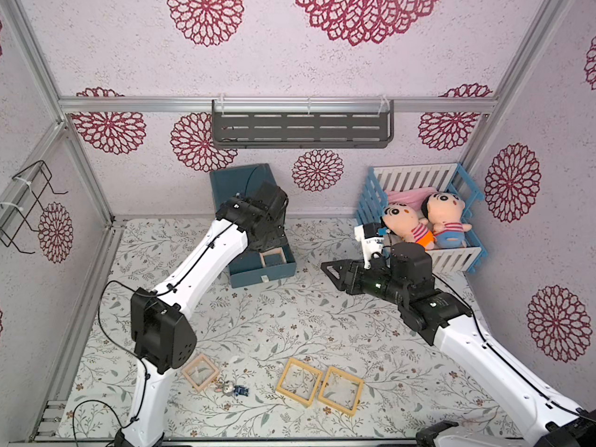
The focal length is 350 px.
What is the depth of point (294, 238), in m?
1.184
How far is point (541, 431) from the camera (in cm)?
41.7
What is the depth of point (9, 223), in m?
0.744
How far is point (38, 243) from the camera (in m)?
0.905
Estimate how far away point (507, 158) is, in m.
0.951
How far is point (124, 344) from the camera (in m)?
0.941
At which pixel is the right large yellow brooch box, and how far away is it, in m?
(339, 388), 0.863 m
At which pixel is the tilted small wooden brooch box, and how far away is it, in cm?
(200, 371), 89.2 cm
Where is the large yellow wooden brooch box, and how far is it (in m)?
(300, 382), 0.875 m
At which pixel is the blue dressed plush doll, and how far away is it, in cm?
(442, 210), 104.1 cm
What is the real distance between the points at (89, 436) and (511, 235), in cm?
117.4
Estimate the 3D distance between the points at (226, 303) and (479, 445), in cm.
65.9
